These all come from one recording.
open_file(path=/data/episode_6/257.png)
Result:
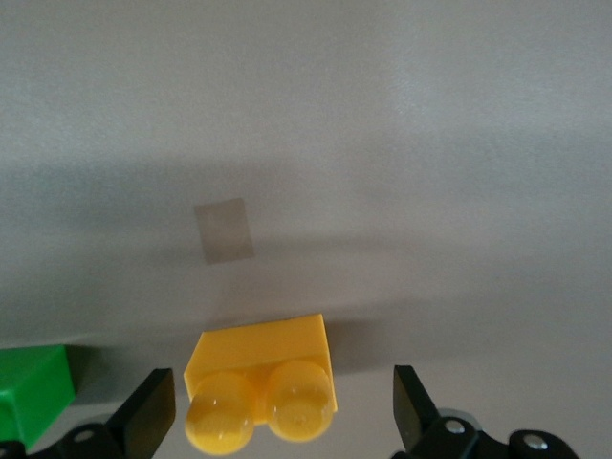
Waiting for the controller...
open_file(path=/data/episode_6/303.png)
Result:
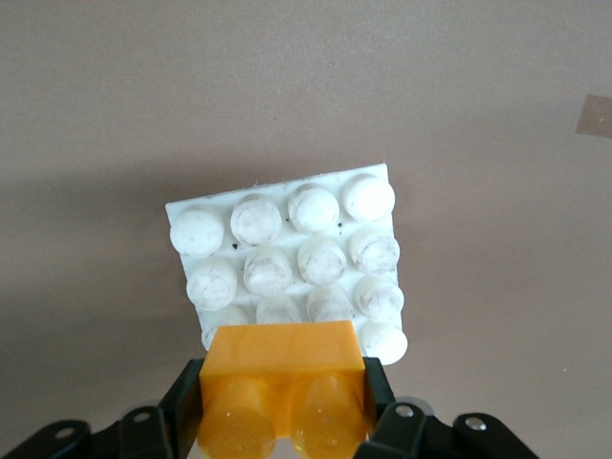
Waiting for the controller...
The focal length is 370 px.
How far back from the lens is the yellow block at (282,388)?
Maybe 13.9cm.

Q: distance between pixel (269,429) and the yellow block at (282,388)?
I'd say 1.6cm.

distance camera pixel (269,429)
Pixel (269,429) sits about 12.6cm away.

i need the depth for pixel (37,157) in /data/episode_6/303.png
About 19.1cm from the camera.

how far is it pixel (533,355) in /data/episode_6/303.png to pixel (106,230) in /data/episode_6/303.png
Best guess: 30.9cm.

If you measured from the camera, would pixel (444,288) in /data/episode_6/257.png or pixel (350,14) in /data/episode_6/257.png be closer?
Pixel (350,14) in /data/episode_6/257.png, I think.

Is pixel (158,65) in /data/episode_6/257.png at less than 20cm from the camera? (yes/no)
yes

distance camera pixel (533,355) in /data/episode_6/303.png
About 28.1cm.

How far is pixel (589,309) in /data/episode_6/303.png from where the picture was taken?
Its depth is about 27.5cm.

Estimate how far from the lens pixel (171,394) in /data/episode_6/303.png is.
About 12.7cm.

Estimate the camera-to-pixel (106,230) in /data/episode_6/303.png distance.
Depth: 20.8cm.

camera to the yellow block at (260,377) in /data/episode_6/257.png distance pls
16.2cm, roughly.

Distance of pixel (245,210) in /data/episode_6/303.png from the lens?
It's about 19.3cm away.

